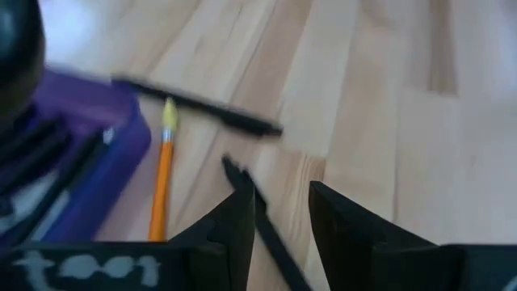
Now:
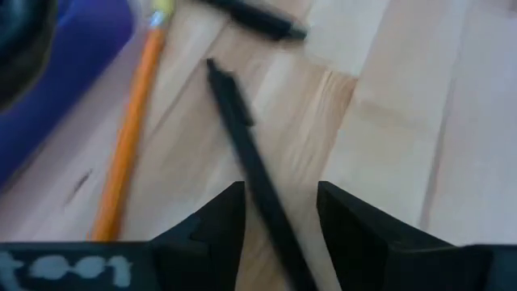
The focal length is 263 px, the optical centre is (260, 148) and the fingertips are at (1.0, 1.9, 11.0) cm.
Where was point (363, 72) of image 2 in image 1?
[330, 153]
